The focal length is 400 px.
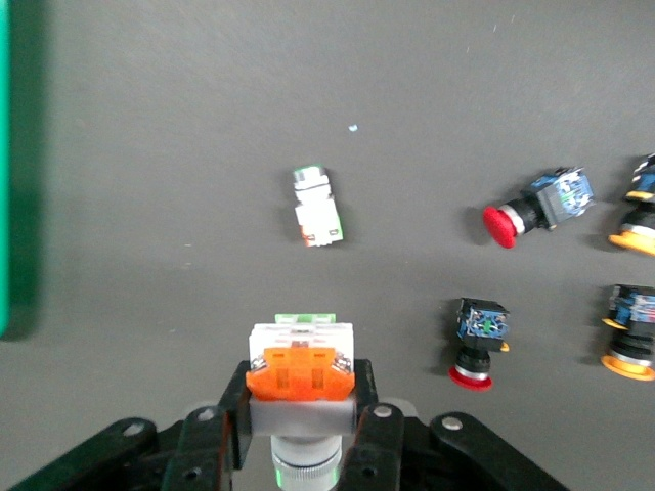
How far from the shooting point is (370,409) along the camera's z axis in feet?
0.391

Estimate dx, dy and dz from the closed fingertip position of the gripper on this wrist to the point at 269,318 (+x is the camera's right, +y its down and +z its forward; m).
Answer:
(-0.046, 0.001, 0.202)

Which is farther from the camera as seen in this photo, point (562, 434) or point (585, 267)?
point (562, 434)

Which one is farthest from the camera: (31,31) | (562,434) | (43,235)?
(562,434)

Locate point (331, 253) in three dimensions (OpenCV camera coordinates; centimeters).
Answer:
(0.0, 0.3, 35.0)

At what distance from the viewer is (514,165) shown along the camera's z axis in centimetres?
32.7

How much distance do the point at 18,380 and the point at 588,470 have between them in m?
0.579

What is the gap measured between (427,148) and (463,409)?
253mm

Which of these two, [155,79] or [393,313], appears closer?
[155,79]

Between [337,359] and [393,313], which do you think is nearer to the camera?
[337,359]

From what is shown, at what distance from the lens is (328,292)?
1.178 feet

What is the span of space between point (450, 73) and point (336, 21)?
9.7 cm

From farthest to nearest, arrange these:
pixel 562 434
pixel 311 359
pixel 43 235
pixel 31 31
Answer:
pixel 562 434, pixel 43 235, pixel 31 31, pixel 311 359

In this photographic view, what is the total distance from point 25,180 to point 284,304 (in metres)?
0.246

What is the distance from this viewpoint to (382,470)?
3.37 inches

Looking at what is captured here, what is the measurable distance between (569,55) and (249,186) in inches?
10.79

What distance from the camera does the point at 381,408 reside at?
11.9 cm

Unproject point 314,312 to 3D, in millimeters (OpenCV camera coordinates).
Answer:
(-15, 57, 364)

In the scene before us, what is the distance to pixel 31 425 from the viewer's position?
401 mm

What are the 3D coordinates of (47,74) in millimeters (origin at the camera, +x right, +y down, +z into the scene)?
(-225, -140, 313)

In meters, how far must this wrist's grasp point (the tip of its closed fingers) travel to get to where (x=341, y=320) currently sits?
0.203

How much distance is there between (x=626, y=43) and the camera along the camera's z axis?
0.990 feet

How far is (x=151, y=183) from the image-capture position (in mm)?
336

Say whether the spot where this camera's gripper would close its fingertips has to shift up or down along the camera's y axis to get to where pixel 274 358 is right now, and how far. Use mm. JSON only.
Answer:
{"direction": "up", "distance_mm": 25}

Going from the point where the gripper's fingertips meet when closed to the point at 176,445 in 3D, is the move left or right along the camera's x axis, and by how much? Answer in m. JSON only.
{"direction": "left", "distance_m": 0.033}

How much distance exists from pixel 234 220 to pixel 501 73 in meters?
0.248

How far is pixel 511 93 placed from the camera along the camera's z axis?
31.3 cm
